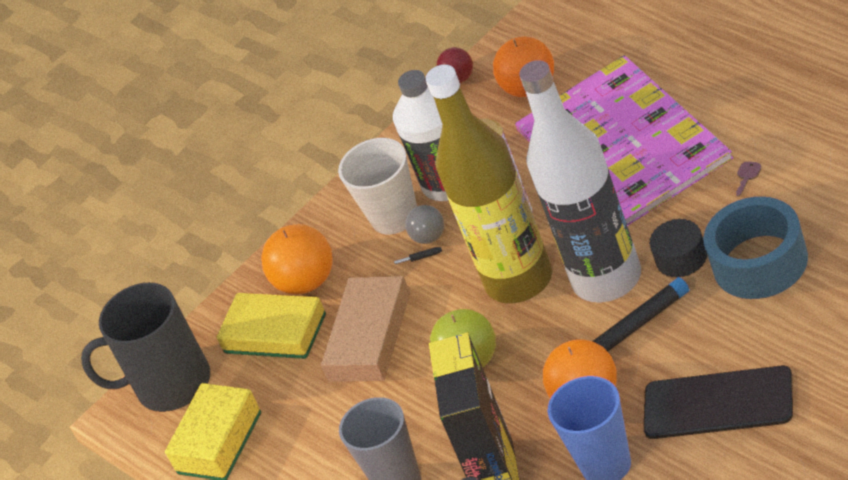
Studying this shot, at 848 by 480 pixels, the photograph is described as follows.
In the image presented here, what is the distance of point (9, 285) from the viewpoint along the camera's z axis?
4.14m

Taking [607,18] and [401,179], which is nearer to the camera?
[401,179]

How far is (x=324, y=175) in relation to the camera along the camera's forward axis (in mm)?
4112

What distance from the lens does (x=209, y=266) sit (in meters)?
4.04

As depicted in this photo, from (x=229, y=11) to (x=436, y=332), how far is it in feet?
5.85

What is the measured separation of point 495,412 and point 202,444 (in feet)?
1.10

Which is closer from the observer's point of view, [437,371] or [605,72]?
[437,371]

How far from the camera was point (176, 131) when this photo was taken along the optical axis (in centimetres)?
428.4

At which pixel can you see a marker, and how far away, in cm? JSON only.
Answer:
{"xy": [642, 314], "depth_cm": 276.2}

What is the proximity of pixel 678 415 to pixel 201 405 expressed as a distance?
1.673 ft

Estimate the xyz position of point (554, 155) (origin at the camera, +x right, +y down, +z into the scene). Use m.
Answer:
(0.130, -0.084, 2.676)

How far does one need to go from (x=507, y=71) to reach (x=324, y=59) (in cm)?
130.5

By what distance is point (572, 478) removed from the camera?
104.77 inches

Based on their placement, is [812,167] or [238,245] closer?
[812,167]

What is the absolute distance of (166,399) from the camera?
2.87 meters

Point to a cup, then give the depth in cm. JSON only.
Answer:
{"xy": [379, 440], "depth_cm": 271.0}

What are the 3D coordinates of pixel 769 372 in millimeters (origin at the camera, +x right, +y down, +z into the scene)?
(343, 132, 2672)

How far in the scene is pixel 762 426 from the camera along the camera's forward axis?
2.63 m

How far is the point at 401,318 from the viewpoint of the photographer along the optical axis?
9.432 feet
